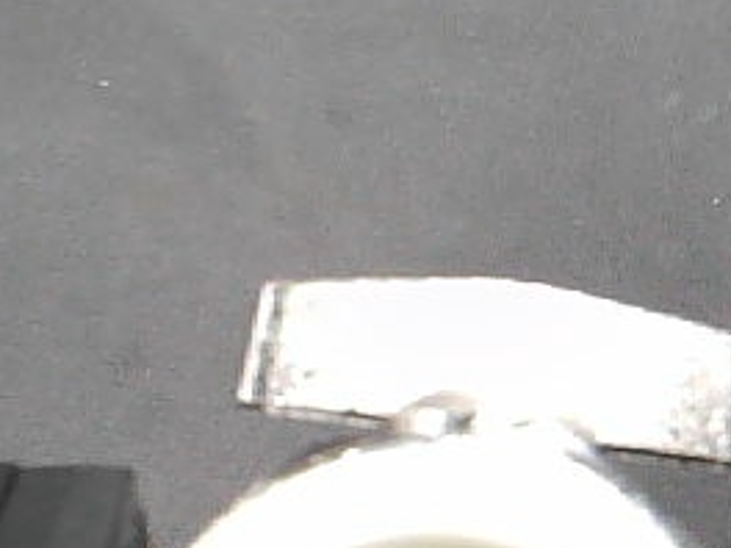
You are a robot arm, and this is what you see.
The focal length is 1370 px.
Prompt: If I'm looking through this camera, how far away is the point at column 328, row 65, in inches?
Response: Estimated at 24.0 inches.

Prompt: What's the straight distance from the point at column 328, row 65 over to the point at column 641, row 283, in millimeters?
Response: About 173 millimeters.

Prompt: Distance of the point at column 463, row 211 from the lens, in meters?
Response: Somewhere near 0.567 meters.

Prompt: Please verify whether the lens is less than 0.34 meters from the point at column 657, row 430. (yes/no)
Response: Yes.

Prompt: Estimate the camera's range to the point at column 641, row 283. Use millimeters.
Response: Roughly 546 millimeters from the viewpoint.

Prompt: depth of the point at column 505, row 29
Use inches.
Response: Roughly 24.4 inches.

